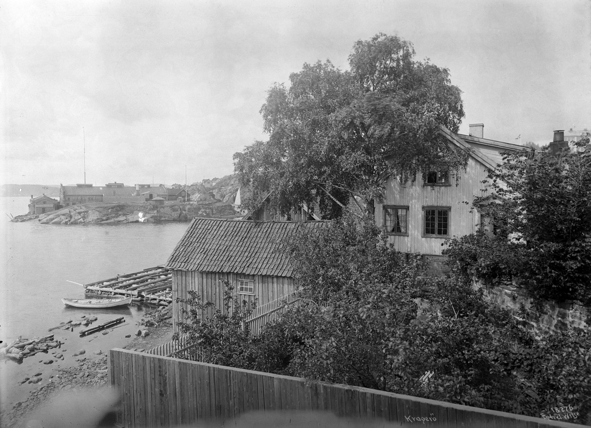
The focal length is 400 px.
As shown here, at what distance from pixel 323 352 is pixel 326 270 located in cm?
348

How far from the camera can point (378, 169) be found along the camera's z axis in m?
17.1

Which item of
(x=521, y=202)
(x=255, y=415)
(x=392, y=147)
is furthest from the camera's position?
(x=392, y=147)

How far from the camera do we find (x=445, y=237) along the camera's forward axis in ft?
62.7

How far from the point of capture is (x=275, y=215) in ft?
67.6

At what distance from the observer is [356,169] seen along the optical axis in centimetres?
1650

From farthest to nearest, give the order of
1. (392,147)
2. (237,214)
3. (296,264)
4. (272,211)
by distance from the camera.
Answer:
(237,214) → (272,211) → (392,147) → (296,264)

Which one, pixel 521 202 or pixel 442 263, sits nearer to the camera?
pixel 521 202

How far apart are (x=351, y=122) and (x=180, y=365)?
11.8 meters

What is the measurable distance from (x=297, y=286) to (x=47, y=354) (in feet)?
56.2

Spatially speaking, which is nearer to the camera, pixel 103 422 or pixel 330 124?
pixel 103 422

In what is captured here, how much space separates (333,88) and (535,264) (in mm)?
12259

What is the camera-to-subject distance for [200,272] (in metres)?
15.8

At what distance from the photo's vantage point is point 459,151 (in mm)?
17094

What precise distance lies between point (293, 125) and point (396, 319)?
12.2m

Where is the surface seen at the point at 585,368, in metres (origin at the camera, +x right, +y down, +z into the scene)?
(3.65, 1.94, 5.05)

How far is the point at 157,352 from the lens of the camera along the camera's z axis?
7.70 metres

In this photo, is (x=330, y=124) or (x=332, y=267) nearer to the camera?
(x=332, y=267)

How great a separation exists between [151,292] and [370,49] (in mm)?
25462

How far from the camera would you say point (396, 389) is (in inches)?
221

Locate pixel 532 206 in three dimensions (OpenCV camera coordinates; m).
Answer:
(4.43, -0.14, 7.48)

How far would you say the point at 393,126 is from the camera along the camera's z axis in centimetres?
1544

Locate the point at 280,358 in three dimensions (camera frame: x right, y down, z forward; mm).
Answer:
(-344, 3312, 9156)
